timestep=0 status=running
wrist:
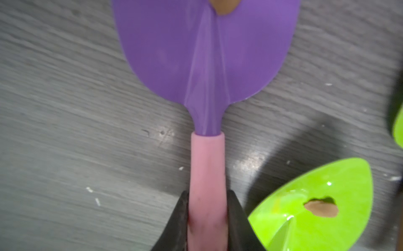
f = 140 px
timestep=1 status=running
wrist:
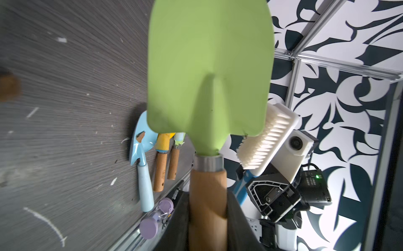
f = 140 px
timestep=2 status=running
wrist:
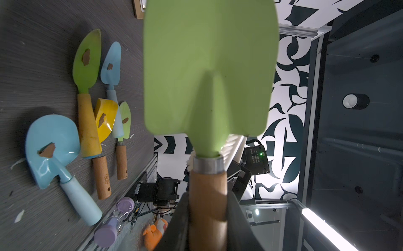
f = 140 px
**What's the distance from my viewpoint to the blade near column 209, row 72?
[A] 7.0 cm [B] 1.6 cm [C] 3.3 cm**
A

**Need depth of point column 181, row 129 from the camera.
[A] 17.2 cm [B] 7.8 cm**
B

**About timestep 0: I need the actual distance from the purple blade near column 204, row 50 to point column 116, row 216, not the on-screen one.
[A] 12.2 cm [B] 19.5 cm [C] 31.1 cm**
A

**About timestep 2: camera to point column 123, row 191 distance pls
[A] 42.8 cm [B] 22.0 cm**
A

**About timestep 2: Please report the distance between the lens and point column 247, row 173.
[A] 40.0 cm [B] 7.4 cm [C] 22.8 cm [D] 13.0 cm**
C

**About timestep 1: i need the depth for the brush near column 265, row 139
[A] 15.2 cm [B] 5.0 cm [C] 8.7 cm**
A

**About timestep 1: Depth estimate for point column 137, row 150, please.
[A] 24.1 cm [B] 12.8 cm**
A

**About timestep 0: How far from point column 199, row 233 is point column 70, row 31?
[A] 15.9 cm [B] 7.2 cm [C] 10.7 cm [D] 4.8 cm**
C

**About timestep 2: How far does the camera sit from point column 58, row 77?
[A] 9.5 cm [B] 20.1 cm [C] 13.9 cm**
B

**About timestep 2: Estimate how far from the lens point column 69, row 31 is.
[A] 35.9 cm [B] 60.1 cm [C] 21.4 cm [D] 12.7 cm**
C

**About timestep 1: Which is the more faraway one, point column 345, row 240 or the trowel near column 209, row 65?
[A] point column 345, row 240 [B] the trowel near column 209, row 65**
A

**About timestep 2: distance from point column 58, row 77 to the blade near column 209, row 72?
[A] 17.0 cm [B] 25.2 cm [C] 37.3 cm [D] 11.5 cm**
B

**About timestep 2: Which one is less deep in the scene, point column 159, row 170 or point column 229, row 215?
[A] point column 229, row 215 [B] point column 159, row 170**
A

